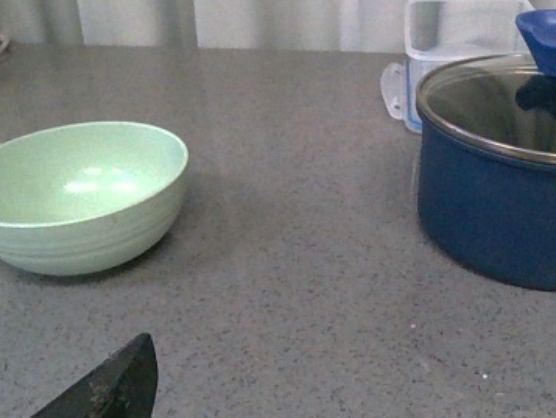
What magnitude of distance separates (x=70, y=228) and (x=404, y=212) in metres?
0.220

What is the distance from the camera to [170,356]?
0.328 metres

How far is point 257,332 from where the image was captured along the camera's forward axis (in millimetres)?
338

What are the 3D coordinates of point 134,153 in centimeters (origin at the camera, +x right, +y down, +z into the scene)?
(-10.0, -3.9, 45.1)

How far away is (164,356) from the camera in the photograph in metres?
0.328

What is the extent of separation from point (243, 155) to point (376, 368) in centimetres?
26.9

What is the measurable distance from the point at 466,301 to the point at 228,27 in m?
0.556

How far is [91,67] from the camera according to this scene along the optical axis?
0.757 metres

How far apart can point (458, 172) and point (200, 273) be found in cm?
16.7

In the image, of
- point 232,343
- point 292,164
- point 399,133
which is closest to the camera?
point 232,343

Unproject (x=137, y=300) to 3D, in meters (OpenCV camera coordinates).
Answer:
(-0.080, 0.053, 0.369)

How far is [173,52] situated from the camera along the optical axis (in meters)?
0.802

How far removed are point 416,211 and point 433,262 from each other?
6.4 centimetres

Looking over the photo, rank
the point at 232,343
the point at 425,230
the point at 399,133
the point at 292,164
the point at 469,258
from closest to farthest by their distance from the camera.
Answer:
the point at 232,343, the point at 469,258, the point at 425,230, the point at 292,164, the point at 399,133

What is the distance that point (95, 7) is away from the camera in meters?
0.816

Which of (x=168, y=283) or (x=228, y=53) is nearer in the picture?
(x=168, y=283)

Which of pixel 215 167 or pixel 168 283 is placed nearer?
pixel 168 283

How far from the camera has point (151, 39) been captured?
2.721 feet

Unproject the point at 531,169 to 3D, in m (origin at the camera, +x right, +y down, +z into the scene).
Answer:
(0.132, -0.021, 0.310)

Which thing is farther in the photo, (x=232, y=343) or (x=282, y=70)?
(x=282, y=70)

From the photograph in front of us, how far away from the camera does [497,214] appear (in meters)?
0.338

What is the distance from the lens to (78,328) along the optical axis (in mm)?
353

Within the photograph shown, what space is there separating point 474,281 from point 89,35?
657mm
